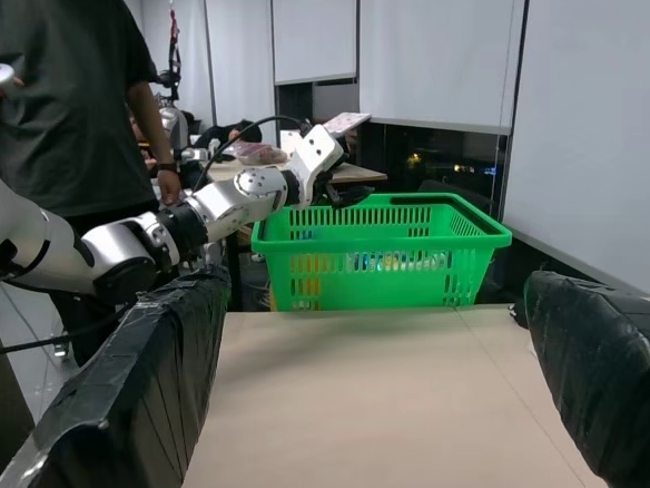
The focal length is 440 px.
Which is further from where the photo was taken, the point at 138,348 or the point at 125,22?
the point at 125,22

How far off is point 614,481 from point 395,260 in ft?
2.023

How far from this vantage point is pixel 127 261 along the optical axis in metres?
0.413

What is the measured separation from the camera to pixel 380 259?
2.236ft

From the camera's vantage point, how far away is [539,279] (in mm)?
95

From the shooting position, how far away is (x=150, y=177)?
115.0cm

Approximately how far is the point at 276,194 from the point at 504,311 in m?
0.407

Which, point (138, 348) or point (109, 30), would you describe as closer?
point (138, 348)

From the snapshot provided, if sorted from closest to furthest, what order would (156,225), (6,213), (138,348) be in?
(138,348)
(6,213)
(156,225)

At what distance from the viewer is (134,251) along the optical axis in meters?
0.422

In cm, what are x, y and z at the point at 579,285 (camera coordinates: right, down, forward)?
(4.8, 0.8, 8.2)

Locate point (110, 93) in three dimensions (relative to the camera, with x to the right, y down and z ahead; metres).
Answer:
(-0.496, -0.349, 1.017)

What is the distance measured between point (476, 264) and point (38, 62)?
38.99 inches

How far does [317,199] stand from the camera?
0.600 m

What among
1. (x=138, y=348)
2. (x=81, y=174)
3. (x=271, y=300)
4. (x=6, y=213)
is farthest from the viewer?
(x=81, y=174)

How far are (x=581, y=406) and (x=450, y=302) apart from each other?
25.62 inches

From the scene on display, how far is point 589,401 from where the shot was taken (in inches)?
2.90

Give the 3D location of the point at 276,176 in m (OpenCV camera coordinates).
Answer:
(-0.058, -0.081, 0.529)

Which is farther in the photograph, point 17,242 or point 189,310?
point 17,242

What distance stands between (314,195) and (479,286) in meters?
0.313

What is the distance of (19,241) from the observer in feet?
1.094

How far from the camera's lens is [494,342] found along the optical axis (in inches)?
23.45

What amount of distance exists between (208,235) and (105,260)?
0.109 meters
